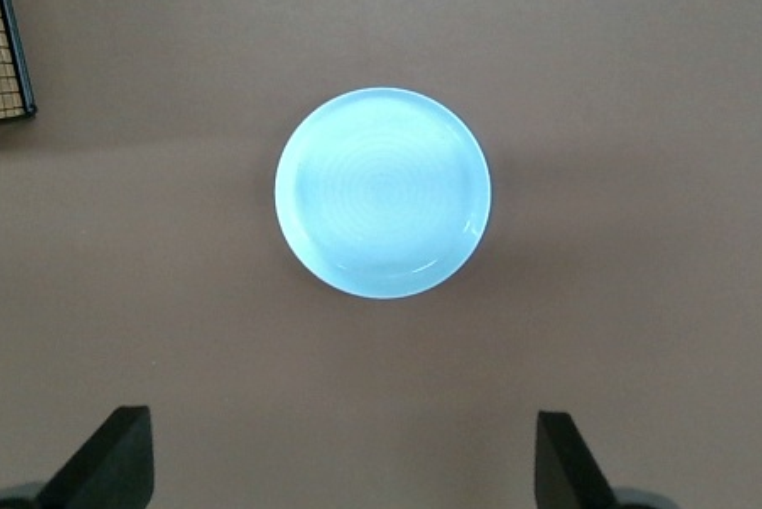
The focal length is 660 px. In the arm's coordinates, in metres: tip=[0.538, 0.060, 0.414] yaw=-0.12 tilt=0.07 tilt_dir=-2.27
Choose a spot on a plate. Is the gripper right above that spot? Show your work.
Plate: pixel (381, 185)
Going straight down, the gripper lands at: (396, 172)
Gap right in the picture: about -0.015 m
Gap up in the picture: about -0.011 m
Picture right, in the arm's axes = (cos(yaw), sin(yaw)) = (cos(-0.12), sin(-0.12)) = (0.993, -0.120)
Picture up, in the arm's axes = (-sin(yaw), cos(yaw)) = (0.120, 0.993)
Move = gap right * picture right + gap up * picture up = -0.015 * (0.993, -0.120) + (-0.011) * (0.120, 0.993) = (-0.016, -0.009) m
Goal = tip + move = (0.538, 0.060) + (-0.016, -0.009) = (0.522, 0.051) m
Length of the move = sqrt((-0.016)^2 + (-0.009)^2) = 0.018 m
Lined up (within 0.02 m)? 0.018 < 0.02, so yes
